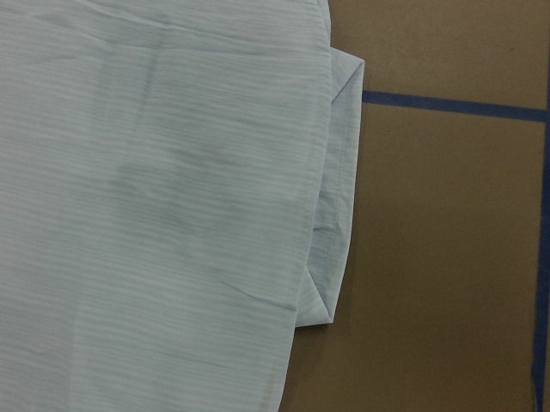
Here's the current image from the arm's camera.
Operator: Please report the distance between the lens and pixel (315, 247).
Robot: About 11.6 in
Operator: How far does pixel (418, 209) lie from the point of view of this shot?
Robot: About 11.7 in
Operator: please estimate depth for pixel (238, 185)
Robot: About 11.8 in
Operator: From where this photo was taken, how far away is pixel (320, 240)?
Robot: About 11.6 in
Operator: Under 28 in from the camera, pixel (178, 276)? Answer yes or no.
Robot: Yes
